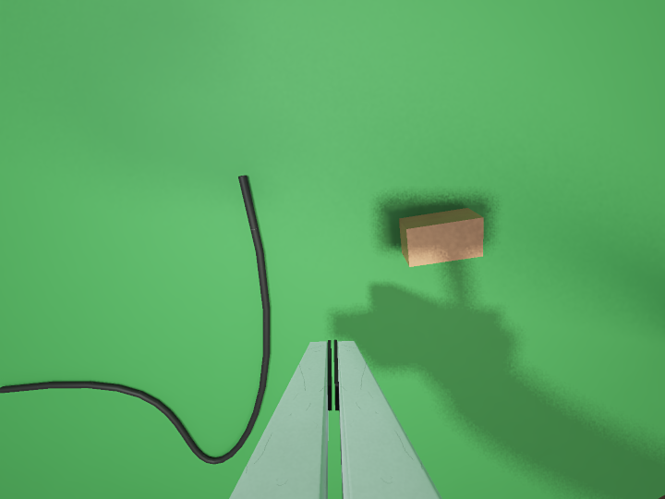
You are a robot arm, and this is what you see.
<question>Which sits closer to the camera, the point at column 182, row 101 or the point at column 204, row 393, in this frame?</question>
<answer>the point at column 182, row 101</answer>
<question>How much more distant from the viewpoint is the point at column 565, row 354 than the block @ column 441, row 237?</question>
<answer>2.6 in</answer>
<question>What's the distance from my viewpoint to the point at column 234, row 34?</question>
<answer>7.3 in</answer>
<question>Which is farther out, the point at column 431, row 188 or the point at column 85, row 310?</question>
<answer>the point at column 85, row 310</answer>
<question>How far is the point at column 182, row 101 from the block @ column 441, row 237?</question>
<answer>7.4 in</answer>
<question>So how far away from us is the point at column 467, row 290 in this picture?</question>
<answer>9.7 in</answer>
